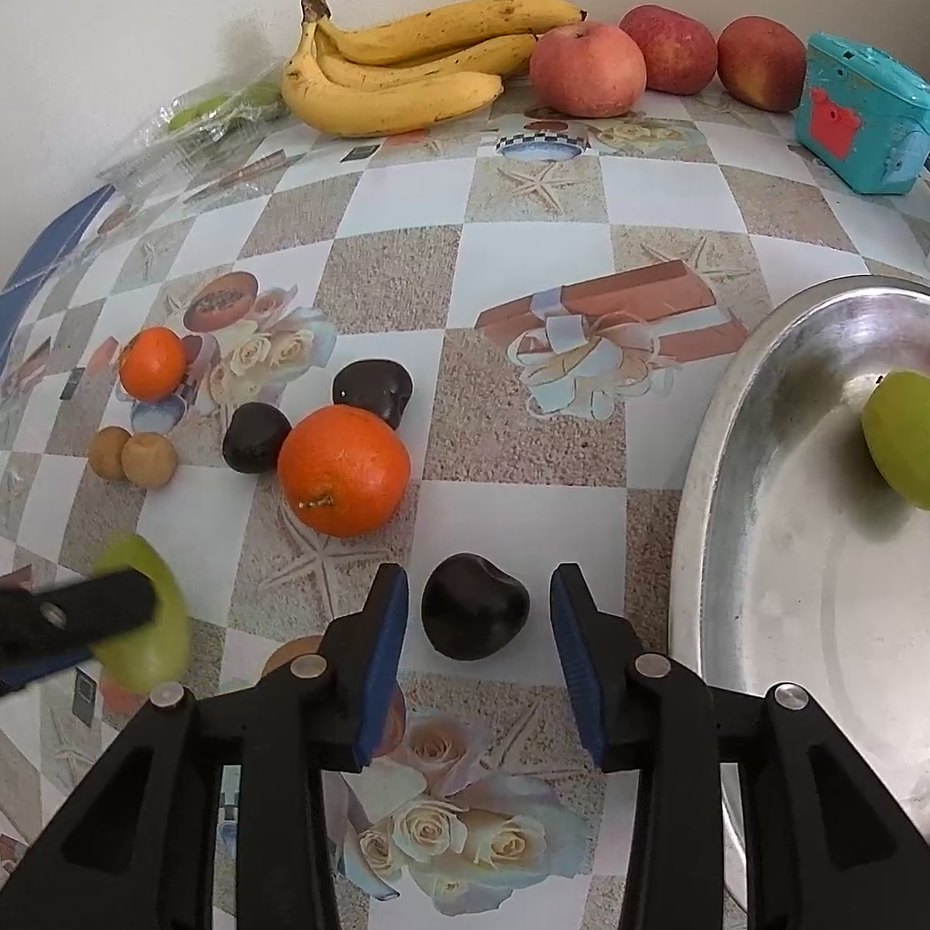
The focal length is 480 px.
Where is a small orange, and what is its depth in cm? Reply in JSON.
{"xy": [345, 470], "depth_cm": 12.6}
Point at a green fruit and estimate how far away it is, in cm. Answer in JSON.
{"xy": [152, 655], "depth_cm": 11.4}
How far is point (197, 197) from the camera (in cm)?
28.3
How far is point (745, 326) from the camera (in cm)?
15.7
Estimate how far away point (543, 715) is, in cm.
11.9
